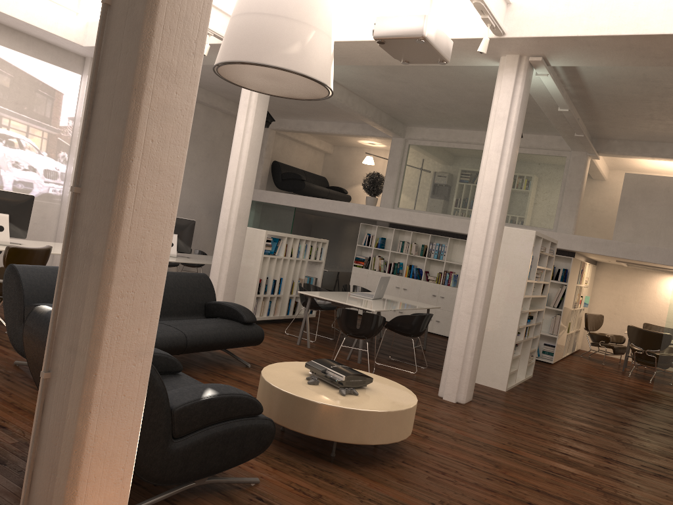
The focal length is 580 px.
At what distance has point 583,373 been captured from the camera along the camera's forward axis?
12852mm

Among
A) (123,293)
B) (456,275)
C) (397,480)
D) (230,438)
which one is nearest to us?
(123,293)

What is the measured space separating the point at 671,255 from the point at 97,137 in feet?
39.5

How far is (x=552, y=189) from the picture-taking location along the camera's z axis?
558 inches

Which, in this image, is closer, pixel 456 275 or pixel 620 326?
pixel 456 275

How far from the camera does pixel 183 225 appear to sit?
1289cm

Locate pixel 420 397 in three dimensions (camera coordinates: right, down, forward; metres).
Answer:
(1.19, 2.06, 8.28)

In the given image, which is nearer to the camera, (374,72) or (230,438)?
(230,438)

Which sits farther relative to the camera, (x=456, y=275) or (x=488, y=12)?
(x=456, y=275)

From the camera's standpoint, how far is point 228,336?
771cm

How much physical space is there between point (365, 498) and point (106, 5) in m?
3.97

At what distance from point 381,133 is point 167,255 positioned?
13912mm

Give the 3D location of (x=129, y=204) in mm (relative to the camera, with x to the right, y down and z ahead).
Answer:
(-1006, -232, 2838)

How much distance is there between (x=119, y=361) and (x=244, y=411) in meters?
1.58

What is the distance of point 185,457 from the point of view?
3.97 metres

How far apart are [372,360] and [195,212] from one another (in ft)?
28.4

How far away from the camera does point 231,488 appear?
450cm

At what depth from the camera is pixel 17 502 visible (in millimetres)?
3775

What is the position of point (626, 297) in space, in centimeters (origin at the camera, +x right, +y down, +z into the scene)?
(824, 128, 1658)

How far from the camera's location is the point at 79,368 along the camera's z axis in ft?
9.35

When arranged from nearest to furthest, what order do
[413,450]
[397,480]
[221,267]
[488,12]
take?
1. [397,480]
2. [413,450]
3. [488,12]
4. [221,267]

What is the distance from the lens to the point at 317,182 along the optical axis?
20809mm

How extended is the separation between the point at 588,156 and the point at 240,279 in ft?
28.1
